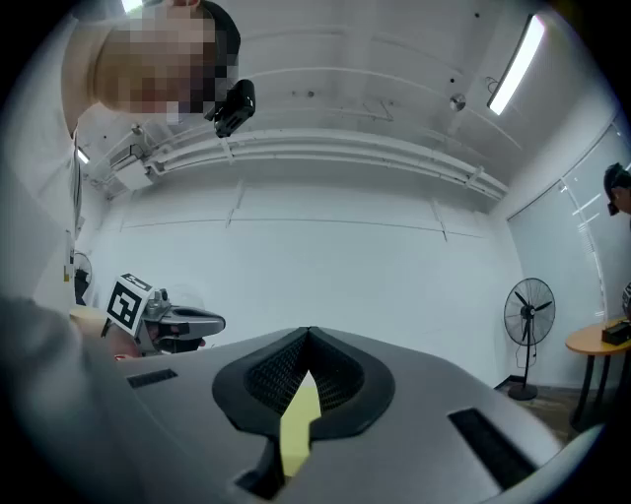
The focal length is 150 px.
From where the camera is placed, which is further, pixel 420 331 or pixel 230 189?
pixel 230 189

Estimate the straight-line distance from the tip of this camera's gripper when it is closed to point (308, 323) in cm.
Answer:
110.0

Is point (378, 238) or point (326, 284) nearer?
point (326, 284)

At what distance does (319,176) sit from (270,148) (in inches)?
26.71

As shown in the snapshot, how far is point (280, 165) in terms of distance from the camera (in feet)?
5.79

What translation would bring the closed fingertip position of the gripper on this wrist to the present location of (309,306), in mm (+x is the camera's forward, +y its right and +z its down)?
(1026, -42, 378)

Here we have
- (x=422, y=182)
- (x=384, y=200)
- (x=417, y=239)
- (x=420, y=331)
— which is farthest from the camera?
(x=422, y=182)

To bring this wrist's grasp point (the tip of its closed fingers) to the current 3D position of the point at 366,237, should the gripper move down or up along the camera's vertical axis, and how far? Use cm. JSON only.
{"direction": "up", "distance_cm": 19.0}

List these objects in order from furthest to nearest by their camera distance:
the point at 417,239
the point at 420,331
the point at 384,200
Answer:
the point at 384,200
the point at 417,239
the point at 420,331

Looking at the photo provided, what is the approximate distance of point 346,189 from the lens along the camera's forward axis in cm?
162.3

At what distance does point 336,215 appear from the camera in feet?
4.76

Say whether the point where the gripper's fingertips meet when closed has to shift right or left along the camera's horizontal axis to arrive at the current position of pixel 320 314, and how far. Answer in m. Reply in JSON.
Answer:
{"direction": "right", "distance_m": 0.051}

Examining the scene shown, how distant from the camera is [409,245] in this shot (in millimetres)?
1343

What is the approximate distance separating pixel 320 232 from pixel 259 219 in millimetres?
626

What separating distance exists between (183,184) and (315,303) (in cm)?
248.3

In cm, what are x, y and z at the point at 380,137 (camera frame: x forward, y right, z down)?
(108.7, 58.5, -104.0)

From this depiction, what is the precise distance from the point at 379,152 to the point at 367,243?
2.974 ft

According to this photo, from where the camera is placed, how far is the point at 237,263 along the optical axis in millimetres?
1245

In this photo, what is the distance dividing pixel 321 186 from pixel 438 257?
1495 millimetres

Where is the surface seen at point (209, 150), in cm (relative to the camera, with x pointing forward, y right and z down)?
(120.6, -113.0, -109.3)

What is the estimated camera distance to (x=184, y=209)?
4.908 ft

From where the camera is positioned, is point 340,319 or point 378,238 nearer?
point 340,319

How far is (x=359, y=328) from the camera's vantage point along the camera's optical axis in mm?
1076

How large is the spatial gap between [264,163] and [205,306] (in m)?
1.83

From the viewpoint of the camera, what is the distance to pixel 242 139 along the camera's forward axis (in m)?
1.10

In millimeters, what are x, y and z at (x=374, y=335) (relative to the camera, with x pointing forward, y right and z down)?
(1051, 468, 663)

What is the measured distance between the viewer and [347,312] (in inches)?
44.20
